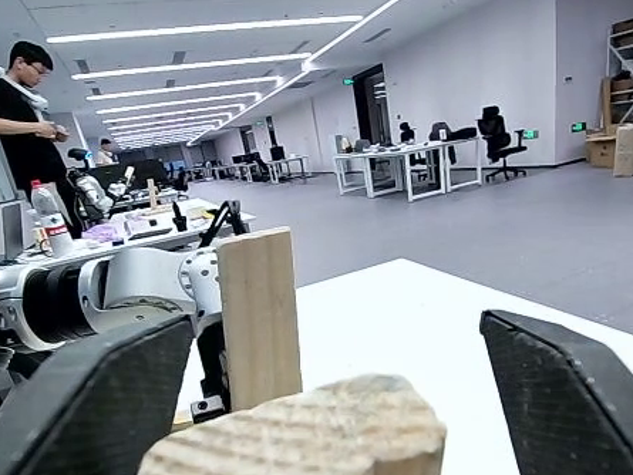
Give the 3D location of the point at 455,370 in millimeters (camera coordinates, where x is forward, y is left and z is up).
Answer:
(478, -161, -153)

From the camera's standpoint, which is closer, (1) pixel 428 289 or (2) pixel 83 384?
(2) pixel 83 384

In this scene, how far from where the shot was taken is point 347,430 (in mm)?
65

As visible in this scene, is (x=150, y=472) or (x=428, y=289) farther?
(x=428, y=289)

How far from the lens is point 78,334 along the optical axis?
320 mm

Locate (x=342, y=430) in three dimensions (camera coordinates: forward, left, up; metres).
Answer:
(0.065, -0.004, -0.031)

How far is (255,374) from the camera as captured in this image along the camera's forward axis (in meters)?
0.229

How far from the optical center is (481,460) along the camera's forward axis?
337 mm

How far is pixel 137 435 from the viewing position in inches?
2.83

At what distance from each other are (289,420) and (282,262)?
16.7cm

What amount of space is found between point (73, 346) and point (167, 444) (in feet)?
0.080

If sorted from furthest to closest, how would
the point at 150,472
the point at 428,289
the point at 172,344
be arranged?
the point at 428,289
the point at 172,344
the point at 150,472

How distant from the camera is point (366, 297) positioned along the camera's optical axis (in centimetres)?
75.9

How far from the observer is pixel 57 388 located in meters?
0.061

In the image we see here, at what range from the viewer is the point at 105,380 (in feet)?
0.215

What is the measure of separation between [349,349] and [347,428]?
53.4cm

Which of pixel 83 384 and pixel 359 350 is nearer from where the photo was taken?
pixel 83 384

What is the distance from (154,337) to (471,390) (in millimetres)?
429

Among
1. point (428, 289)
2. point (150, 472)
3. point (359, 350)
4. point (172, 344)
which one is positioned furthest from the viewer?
point (428, 289)

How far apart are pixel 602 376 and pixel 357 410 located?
37mm

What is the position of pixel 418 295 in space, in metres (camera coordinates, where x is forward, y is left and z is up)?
(0.725, -0.176, -0.099)

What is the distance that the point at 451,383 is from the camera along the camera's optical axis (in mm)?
457
